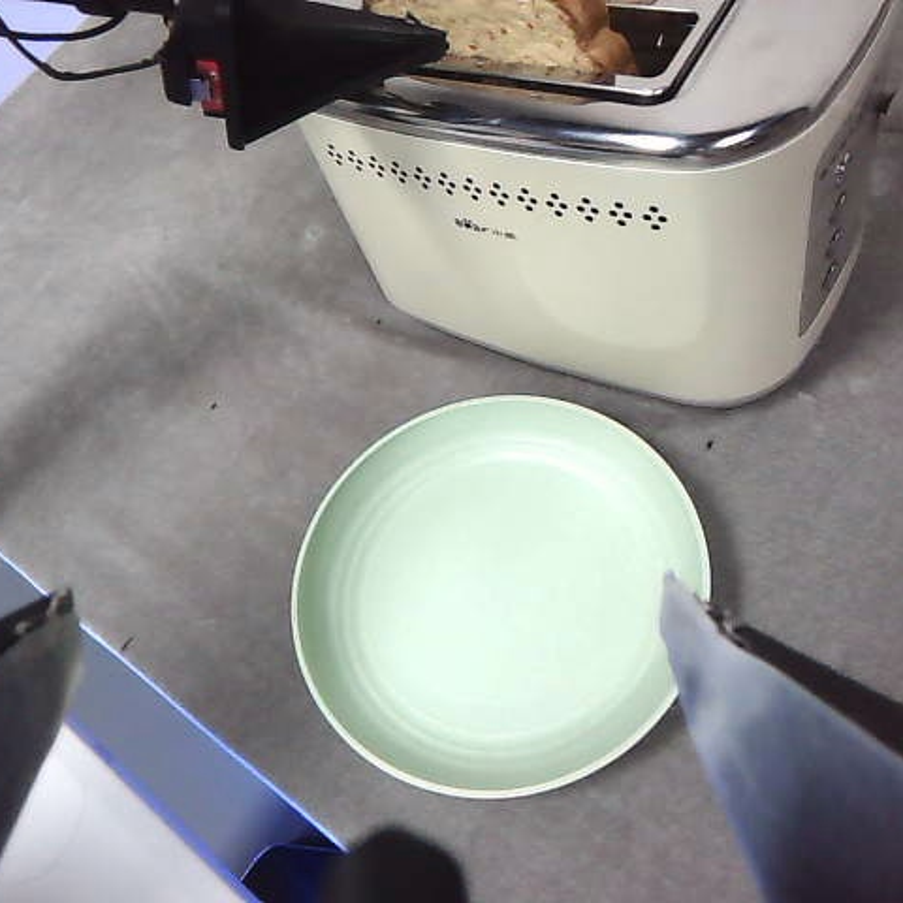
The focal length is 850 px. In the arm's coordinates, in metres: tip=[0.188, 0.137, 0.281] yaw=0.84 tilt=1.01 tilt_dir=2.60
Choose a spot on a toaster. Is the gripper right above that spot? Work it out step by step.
Toaster: pixel (648, 230)
Where the gripper would land: (565, 882)
Gap right in the picture ≈ 0.071 m
Gap up in the picture ≈ 0.202 m
Picture right, in the arm's axes = (cos(yaw), sin(yaw)) = (cos(0.84), sin(0.84)) = (0.667, 0.745)
Picture up, in the arm's axes = (-sin(yaw), cos(yaw)) = (-0.745, 0.667)
Move = gap right * picture right + gap up * picture up = 0.071 * (0.667, 0.745) + 0.202 * (-0.745, 0.667) = (-0.103, 0.188) m
Target = tip + move = (0.188, 0.137) + (-0.103, 0.188) = (0.085, 0.325) m
Distance to move = sqrt((-0.103)^2 + 0.188^2) = 0.214 m
Lined up (within 0.02 m)? 0.214 >= 0.02, so no
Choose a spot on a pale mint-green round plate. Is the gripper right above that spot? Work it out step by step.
Pale mint-green round plate: pixel (484, 563)
Where the gripper would land: (565, 882)
Gap right in the picture ≈ -0.022 m
Gap up in the picture ≈ 0.143 m
Picture right, in the arm's axes = (cos(yaw), sin(yaw)) = (cos(0.84), sin(0.84)) = (0.667, 0.745)
Picture up, in the arm's axes = (-sin(yaw), cos(yaw)) = (-0.745, 0.667)
Move = gap right * picture right + gap up * picture up = -0.022 * (0.667, 0.745) + 0.143 * (-0.745, 0.667) = (-0.121, 0.079) m
Target = tip + move = (0.188, 0.137) + (-0.121, 0.079) = (0.067, 0.216) m
Distance to move = sqrt((-0.121)^2 + 0.079^2) = 0.145 m
Lined up (within 0.02 m)? 0.145 >= 0.02, so no
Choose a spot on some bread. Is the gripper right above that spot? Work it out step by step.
Bread: pixel (525, 38)
Where the gripper would land: (565, 882)
Gap right in the picture ≈ 0.037 m, ignoring height (the point only appears left of the landing spot because of the viewpoint)
Gap up in the picture ≈ 0.256 m
Picture right, in the arm's axes = (cos(yaw), sin(yaw)) = (cos(0.84), sin(0.84)) = (0.667, 0.745)
Picture up, in the arm's axes = (-sin(yaw), cos(yaw)) = (-0.745, 0.667)
Move = gap right * picture right + gap up * picture up = 0.037 * (0.667, 0.745) + 0.256 * (-0.745, 0.667) = (-0.166, 0.198) m
Target = tip + move = (0.188, 0.137) + (-0.166, 0.198) = (0.022, 0.335) m
Distance to move = sqrt((-0.166)^2 + 0.198^2) = 0.258 m
Lined up (within 0.02 m)? 0.258 >= 0.02, so no
